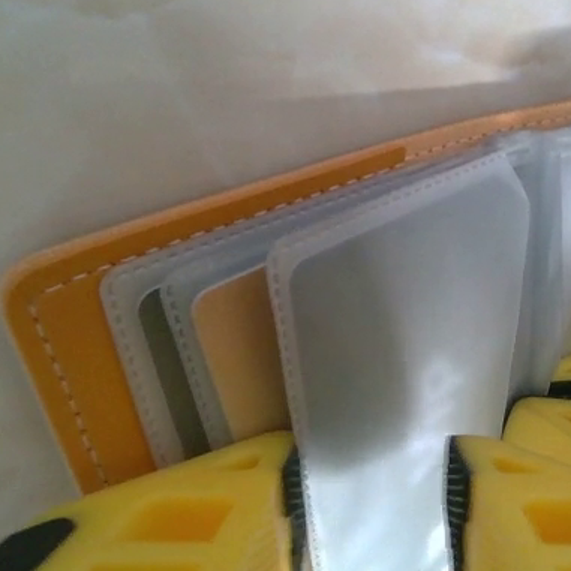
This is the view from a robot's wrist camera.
how far to the orange-tan folding leather-like card holder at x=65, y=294 from the fingertips
Roughly is fine. ~53 mm
